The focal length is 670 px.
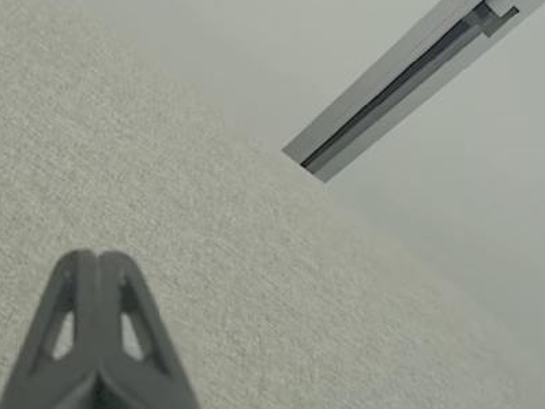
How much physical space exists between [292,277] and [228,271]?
47 mm

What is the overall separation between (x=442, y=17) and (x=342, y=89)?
0.115 m

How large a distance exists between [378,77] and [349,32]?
0.196 ft

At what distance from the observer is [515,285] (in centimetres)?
89.2

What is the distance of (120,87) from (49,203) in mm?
121

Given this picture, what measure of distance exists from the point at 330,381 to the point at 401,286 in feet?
0.482

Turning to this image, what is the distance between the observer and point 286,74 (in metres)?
0.742

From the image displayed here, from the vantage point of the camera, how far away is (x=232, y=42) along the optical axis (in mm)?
721

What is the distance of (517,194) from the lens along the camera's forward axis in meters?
0.826

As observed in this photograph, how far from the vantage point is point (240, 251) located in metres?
0.312

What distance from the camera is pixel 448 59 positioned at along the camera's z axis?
29.47 inches

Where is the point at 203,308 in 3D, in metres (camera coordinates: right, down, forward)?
(-0.027, 0.041, 0.262)

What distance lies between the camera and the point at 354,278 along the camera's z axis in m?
0.381

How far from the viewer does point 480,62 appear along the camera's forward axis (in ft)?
2.450

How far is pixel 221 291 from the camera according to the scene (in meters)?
0.278

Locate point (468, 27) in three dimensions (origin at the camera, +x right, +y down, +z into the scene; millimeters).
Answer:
(191, -178, 739)

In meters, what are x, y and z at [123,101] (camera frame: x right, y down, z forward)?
(-0.076, -0.053, 0.336)
